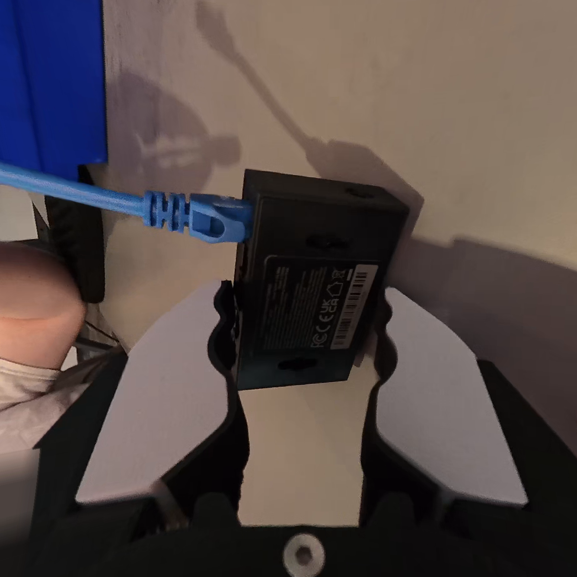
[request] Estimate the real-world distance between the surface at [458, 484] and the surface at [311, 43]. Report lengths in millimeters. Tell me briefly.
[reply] Close to 157 mm.
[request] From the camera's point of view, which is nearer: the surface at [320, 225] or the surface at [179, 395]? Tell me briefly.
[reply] It's the surface at [179, 395].
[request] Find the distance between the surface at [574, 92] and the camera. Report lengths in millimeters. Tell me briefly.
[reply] The depth is 89 mm.
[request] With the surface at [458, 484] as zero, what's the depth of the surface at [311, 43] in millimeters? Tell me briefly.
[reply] 86 mm.
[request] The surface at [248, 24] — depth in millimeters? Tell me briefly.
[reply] Depth: 166 mm.
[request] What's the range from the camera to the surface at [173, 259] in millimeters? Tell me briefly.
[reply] The camera is 279 mm from the surface at [173, 259].
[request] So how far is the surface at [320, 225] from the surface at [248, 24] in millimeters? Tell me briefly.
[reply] Close to 114 mm.
